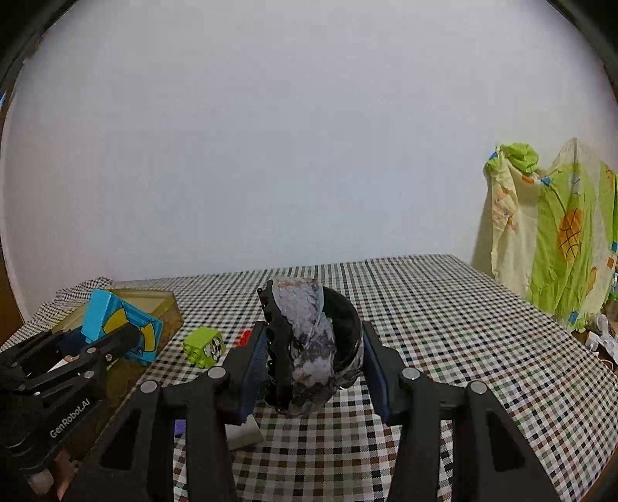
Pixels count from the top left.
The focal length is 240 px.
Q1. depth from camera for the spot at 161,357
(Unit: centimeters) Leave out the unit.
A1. 25.6

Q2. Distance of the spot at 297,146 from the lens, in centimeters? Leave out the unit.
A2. 40.8

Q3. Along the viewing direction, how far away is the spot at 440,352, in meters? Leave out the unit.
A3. 0.237

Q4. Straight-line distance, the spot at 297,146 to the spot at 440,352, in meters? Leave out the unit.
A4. 0.407

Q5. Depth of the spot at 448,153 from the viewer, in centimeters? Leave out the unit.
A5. 44.9

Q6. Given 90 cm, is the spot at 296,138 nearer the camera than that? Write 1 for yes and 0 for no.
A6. 1

